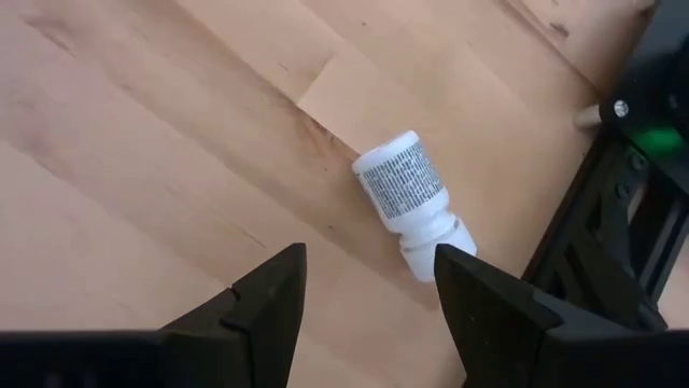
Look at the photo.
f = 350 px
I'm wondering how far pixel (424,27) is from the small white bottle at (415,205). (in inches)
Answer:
about 4.3 in
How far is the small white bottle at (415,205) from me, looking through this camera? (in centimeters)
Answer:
about 16.1 cm
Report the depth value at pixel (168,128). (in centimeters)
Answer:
about 16.2 cm
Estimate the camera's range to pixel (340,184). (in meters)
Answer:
about 0.182 m
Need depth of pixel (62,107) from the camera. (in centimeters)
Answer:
about 15.2 cm
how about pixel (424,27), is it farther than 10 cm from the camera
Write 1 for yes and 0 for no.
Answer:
1
